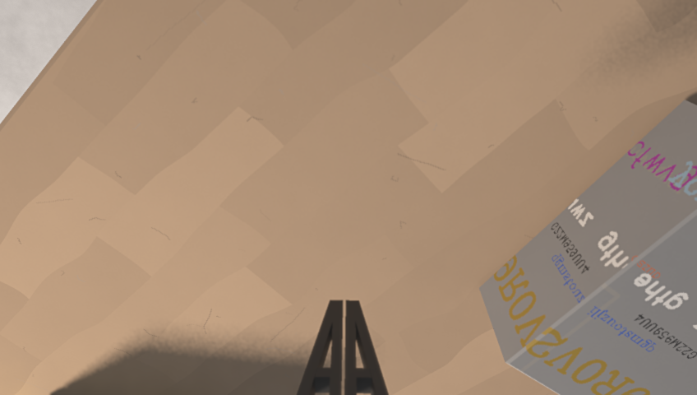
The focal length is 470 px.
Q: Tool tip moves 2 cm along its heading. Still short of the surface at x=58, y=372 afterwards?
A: yes
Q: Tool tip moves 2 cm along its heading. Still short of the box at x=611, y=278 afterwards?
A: no
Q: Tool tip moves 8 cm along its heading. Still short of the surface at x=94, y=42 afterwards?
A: no
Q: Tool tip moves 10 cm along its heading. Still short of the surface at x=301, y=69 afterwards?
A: no
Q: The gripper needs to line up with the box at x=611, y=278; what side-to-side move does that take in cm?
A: 7.8 cm to the right
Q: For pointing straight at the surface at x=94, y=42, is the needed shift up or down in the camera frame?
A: up
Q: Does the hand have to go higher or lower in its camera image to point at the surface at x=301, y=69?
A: up
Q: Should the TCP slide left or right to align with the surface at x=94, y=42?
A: left
